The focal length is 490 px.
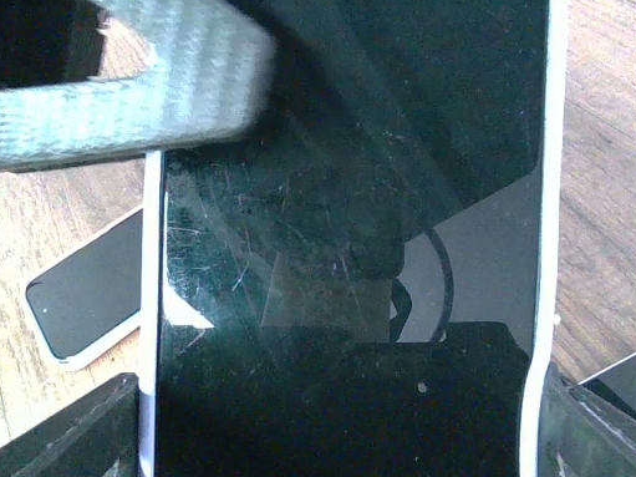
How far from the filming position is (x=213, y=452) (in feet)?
0.290

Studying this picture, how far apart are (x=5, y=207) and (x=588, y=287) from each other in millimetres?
415

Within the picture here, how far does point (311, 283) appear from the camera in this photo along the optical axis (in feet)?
0.287

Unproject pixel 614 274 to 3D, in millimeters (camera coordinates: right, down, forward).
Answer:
(178, 22, 285)

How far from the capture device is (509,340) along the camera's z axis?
0.086 metres

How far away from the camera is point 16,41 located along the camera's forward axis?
11.3 cm

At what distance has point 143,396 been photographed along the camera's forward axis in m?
0.090

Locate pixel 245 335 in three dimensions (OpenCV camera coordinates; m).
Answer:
(-0.013, 0.017, 0.088)

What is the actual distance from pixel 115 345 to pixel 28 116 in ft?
0.874

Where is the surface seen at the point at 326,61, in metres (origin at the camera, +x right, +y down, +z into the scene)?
(0.002, -0.032, 0.088)

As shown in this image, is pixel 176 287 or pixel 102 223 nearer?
pixel 176 287

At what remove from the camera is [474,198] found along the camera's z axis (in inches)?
3.40

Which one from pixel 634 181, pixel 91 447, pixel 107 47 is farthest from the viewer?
pixel 107 47

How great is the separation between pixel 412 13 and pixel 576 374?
24.1 cm

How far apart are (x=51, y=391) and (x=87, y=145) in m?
0.279

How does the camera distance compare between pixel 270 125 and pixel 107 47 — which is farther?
pixel 107 47

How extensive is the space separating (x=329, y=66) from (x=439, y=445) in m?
0.071

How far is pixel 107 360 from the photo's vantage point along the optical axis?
0.984 feet

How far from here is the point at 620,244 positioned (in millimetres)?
295

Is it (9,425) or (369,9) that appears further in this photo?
(9,425)

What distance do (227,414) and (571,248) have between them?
0.899ft

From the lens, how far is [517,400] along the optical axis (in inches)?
3.38

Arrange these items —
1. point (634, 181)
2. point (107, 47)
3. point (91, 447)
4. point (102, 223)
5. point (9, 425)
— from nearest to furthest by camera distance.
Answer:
point (91, 447) < point (9, 425) < point (634, 181) < point (102, 223) < point (107, 47)
